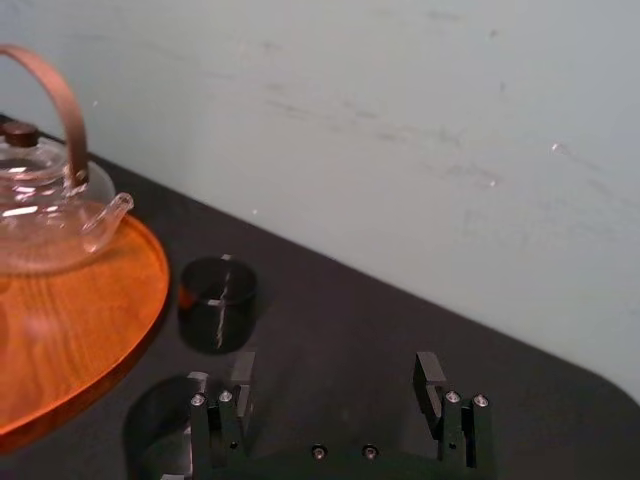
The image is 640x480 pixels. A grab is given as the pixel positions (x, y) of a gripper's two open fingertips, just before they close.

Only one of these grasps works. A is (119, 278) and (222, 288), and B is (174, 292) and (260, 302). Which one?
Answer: B

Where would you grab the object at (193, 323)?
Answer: [[166, 299], [265, 307]]

